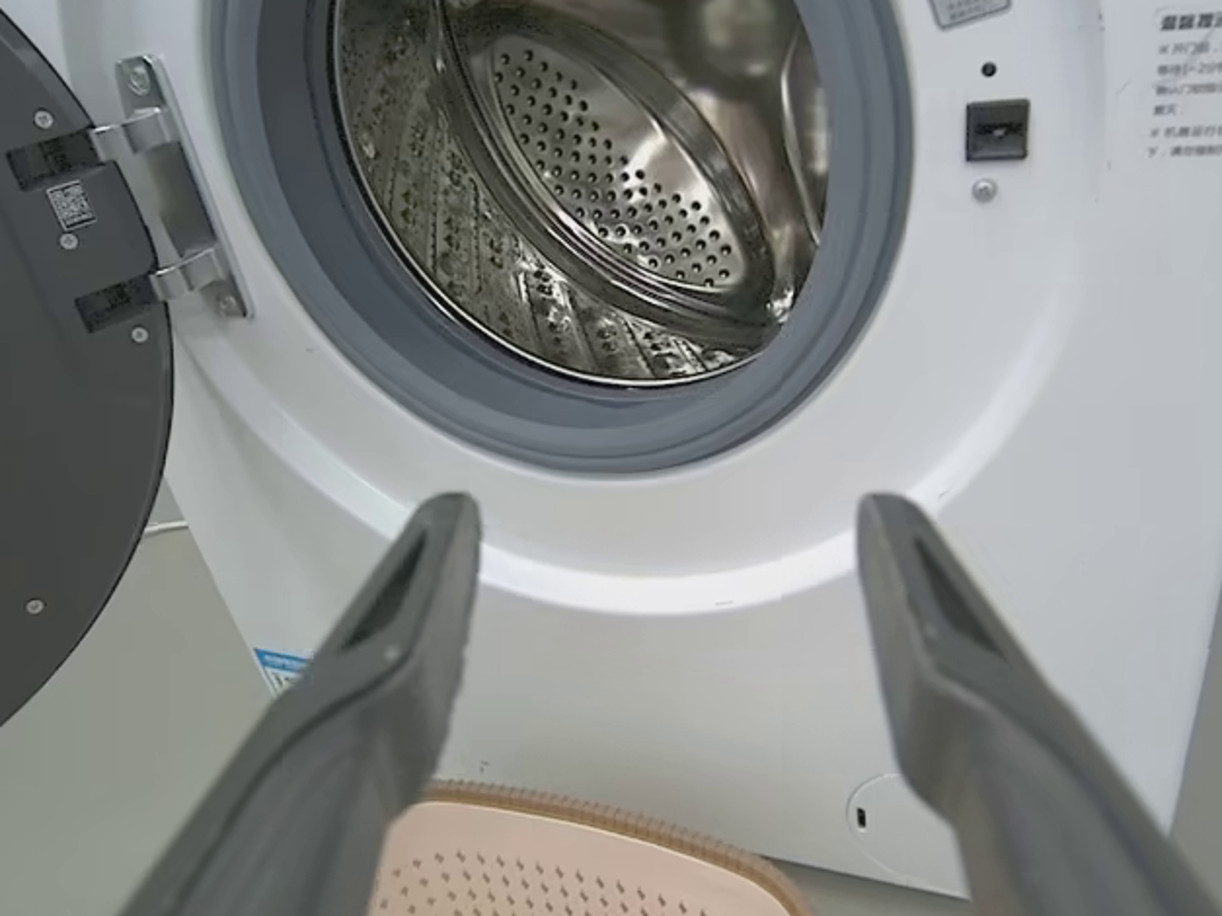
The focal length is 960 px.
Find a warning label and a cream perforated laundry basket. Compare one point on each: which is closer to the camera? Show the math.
Warning label: pixel (1207, 55), depth: about 31.0 cm
Cream perforated laundry basket: pixel (540, 889), depth: about 57.7 cm
Compare the depths: 31.0 < 57.7
Answer: warning label
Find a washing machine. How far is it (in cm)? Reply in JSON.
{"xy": [618, 152], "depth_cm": 82.6}
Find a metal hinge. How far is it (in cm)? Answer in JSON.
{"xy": [141, 143], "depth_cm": 48.8}
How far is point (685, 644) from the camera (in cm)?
54.3
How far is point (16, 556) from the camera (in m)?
0.486
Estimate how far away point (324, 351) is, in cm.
55.2
